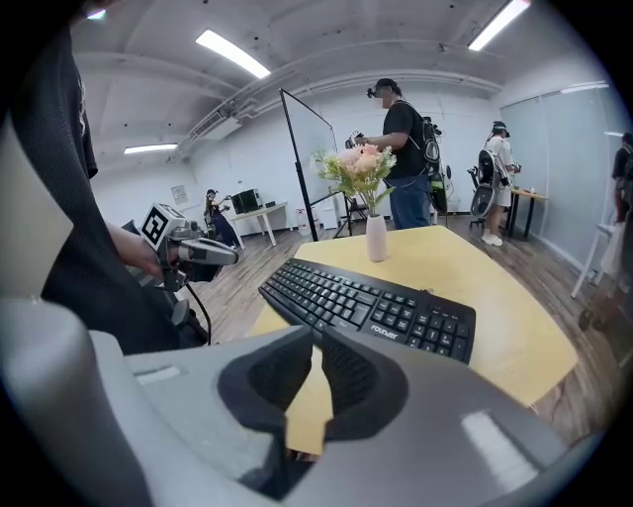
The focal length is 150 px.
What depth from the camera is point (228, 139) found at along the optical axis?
9.381 feet

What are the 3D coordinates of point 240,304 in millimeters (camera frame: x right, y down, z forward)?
(-845, 571, 1515)

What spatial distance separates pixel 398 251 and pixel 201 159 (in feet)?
16.970

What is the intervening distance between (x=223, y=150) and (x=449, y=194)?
5504 mm

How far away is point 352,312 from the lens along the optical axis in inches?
9.01

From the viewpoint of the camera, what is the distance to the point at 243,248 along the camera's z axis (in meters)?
3.231

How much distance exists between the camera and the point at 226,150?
2.995 metres

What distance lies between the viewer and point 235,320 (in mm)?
1309

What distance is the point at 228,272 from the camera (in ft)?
7.504

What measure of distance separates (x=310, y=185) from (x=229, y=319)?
1.479 meters

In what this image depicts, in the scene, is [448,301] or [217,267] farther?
[217,267]

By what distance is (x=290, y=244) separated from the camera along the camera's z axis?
283.2cm

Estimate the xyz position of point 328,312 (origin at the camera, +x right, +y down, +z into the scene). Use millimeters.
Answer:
(21, 102, 248)

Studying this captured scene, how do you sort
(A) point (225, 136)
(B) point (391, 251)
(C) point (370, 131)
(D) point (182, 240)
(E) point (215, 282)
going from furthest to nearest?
(A) point (225, 136), (C) point (370, 131), (E) point (215, 282), (B) point (391, 251), (D) point (182, 240)

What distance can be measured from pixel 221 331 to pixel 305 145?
1.822m

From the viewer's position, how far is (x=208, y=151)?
305.0cm

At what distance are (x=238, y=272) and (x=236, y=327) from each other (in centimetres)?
115.6

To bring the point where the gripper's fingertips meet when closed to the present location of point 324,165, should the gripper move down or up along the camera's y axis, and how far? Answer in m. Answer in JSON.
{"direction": "up", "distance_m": 0.268}

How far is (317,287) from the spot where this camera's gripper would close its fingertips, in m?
0.198

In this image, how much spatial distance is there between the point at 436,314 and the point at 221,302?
6.680 ft

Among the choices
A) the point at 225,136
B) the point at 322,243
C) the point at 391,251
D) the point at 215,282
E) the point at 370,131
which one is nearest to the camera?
the point at 391,251

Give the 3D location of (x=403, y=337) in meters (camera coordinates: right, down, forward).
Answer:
(0.114, 0.111, 0.166)

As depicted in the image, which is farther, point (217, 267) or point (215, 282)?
point (215, 282)

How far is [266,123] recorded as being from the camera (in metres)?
2.597

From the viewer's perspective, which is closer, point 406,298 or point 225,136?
point 406,298

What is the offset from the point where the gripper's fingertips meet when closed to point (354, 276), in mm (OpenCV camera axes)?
(82, -6, 183)

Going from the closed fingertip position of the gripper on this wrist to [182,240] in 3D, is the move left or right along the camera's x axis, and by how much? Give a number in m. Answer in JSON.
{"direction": "left", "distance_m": 0.243}
